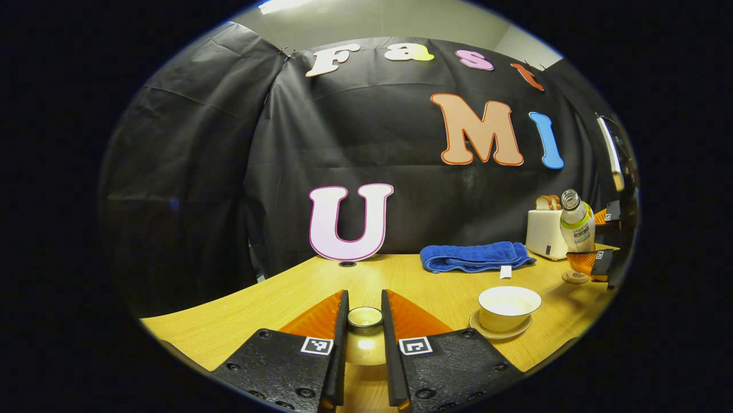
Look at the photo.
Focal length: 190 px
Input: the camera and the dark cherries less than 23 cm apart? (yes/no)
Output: No dark cherries in view, so I can't say.
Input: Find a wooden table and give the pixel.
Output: (x=275, y=297)
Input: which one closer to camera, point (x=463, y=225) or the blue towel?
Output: the blue towel
